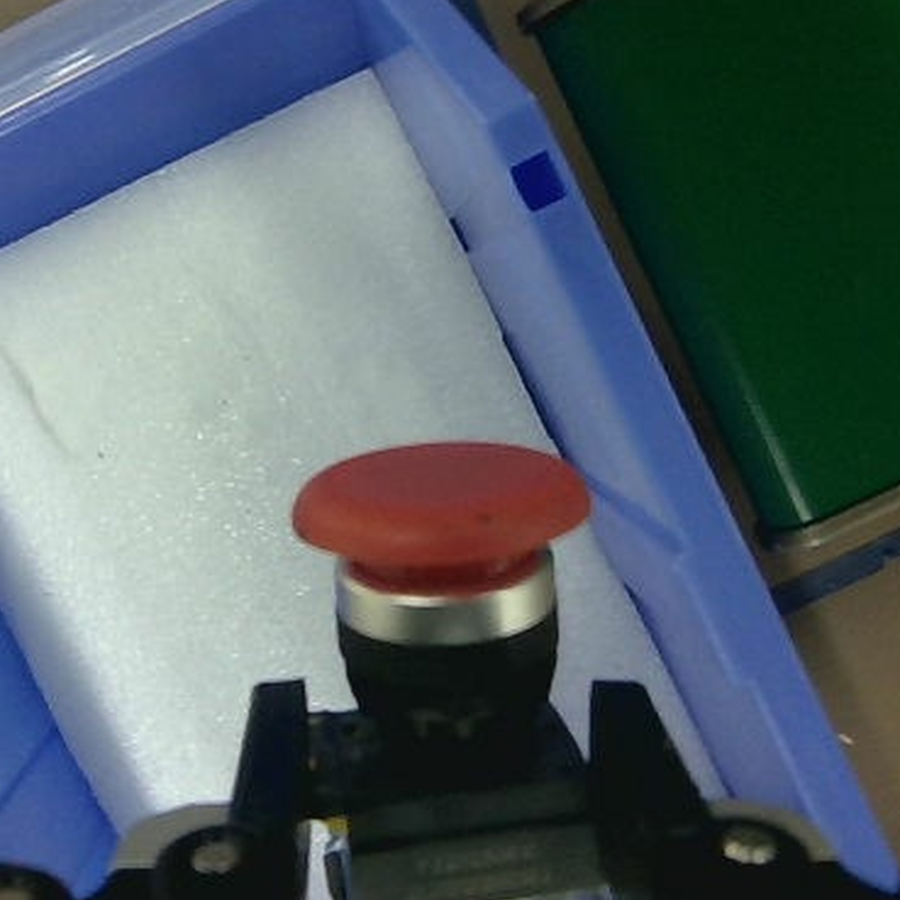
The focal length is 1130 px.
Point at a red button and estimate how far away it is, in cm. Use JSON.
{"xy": [445, 518], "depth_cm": 14.6}
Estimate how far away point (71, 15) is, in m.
0.321
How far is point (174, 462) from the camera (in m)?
0.339
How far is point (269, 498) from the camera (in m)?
0.338
